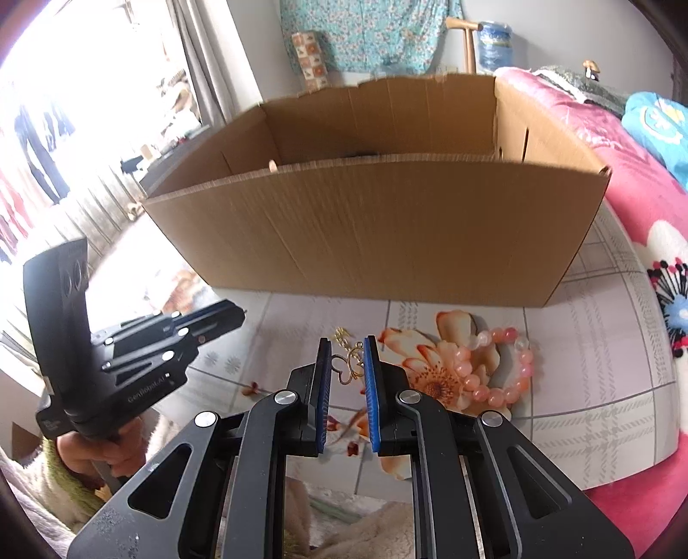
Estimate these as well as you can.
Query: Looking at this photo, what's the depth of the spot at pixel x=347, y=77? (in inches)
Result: It's roughly 64.5 inches from the lens.
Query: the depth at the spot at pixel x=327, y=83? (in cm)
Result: Estimated at 160.5 centimeters.
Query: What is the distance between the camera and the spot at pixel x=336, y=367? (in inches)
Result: I'd estimate 6.6 inches.
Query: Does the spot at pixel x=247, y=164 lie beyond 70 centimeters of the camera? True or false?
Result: false
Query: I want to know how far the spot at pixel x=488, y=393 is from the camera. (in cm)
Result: Estimated at 12.7 centimeters.
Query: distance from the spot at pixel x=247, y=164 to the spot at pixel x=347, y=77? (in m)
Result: About 2.028 meters.
